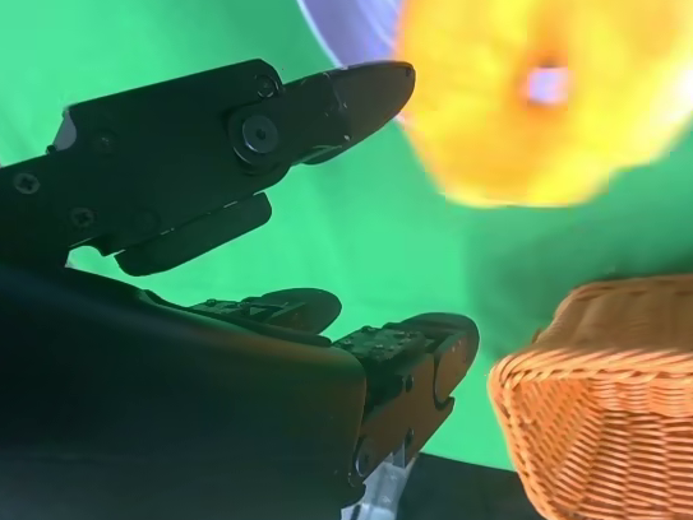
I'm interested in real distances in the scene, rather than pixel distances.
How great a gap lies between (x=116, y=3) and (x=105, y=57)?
39 millimetres

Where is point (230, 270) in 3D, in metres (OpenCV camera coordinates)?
(-0.093, 0.009, 0.406)

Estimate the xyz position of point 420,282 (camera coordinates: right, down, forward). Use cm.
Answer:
(5.1, 1.5, 34.1)

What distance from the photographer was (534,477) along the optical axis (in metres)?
0.306

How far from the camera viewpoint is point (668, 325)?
22.4cm

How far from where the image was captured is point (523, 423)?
27.9 centimetres

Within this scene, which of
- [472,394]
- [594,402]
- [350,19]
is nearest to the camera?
[350,19]

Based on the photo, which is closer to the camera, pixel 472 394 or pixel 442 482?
pixel 472 394

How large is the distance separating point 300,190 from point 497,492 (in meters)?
0.635

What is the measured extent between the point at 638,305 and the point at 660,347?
55mm

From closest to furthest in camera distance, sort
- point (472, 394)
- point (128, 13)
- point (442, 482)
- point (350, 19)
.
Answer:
point (350, 19), point (128, 13), point (472, 394), point (442, 482)

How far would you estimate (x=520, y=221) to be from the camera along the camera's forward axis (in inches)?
11.01

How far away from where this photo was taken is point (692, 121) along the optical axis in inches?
8.31

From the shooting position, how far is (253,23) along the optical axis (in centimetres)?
25.7

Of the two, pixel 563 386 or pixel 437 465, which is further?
pixel 437 465

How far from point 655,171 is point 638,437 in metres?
0.198

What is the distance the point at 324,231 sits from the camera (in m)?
0.340

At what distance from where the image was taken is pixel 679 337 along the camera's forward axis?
0.686ft

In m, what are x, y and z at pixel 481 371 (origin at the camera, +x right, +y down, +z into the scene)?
(0.106, 0.087, 0.384)

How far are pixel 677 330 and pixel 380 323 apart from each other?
21.1 cm

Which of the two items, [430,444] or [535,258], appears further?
[430,444]

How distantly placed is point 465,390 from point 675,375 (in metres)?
0.221

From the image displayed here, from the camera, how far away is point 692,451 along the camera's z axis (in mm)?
313
